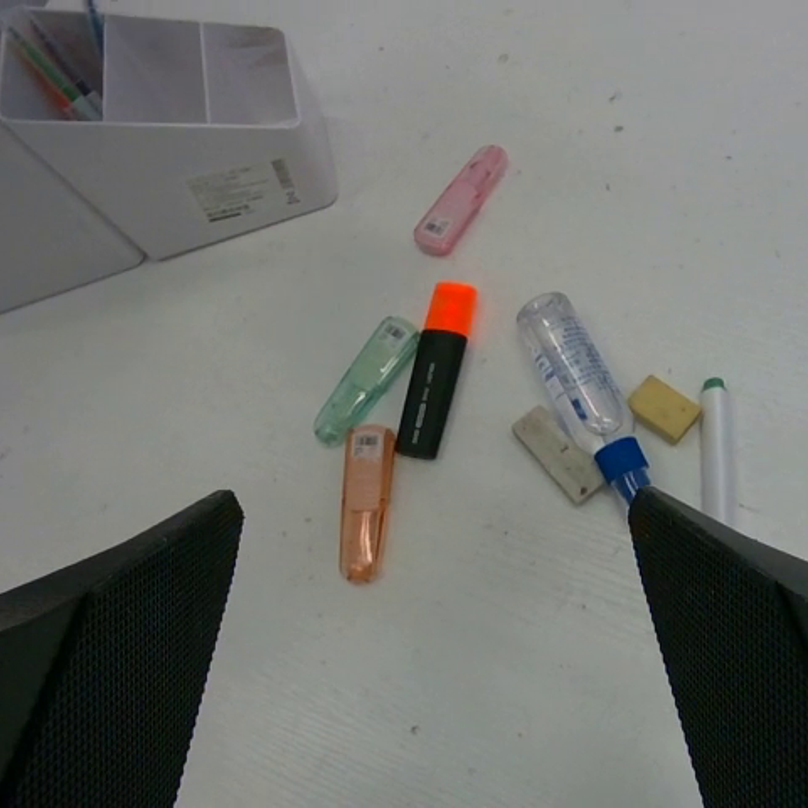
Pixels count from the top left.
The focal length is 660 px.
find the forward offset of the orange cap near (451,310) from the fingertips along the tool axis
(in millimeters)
208 millimeters
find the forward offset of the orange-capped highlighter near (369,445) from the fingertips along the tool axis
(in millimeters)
137 millimeters
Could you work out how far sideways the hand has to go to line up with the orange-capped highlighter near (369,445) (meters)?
left 0.038 meters
